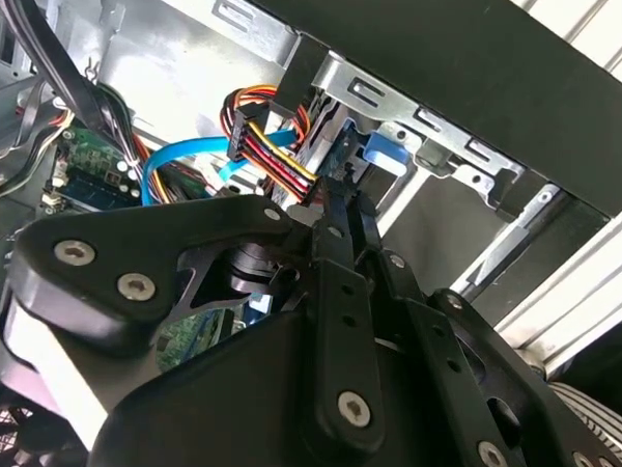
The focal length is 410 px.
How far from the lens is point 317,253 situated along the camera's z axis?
104mm

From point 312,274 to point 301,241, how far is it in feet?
0.067

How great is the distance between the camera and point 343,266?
104mm

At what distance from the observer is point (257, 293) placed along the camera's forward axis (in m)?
0.109

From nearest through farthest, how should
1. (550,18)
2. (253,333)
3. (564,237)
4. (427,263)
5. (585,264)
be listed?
(253,333), (564,237), (427,263), (550,18), (585,264)

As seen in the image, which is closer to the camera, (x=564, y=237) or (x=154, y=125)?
(x=564, y=237)

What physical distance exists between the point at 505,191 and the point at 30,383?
15.3cm

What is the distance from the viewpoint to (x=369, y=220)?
0.465 ft

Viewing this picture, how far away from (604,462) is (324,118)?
16.2cm

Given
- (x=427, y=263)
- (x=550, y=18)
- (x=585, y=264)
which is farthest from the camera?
(x=585, y=264)

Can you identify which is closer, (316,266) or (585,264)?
(316,266)

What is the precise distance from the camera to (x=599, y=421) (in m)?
0.617

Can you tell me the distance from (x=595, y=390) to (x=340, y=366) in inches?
32.14

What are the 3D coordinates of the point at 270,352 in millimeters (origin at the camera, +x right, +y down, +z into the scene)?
(-8, 22, 76)

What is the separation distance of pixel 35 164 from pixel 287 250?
0.947ft

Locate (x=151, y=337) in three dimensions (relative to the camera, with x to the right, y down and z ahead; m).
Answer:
(-0.027, 0.018, 0.070)

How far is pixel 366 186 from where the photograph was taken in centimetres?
16.8

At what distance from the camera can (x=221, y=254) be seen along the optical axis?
10.5 cm

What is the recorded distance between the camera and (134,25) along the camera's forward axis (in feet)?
0.906

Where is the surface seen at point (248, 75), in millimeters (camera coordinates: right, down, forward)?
(-45, -113, 293)

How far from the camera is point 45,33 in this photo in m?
0.163

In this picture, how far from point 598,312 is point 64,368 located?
1.583 ft
